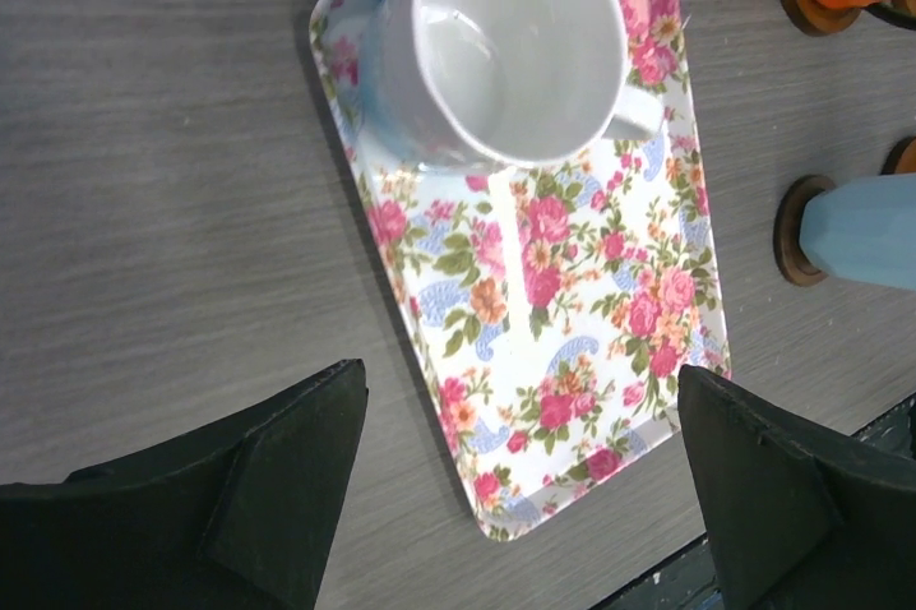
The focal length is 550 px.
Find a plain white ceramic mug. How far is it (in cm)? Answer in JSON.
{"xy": [494, 73], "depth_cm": 28.5}
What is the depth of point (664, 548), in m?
0.421
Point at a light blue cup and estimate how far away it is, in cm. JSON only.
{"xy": [902, 230], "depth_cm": 35.5}
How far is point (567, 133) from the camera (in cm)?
22.5
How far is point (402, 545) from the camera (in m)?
0.304
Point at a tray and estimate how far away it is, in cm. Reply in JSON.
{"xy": [550, 262], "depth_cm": 32.1}
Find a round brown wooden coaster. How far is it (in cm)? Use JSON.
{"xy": [801, 272], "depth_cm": 44.3}
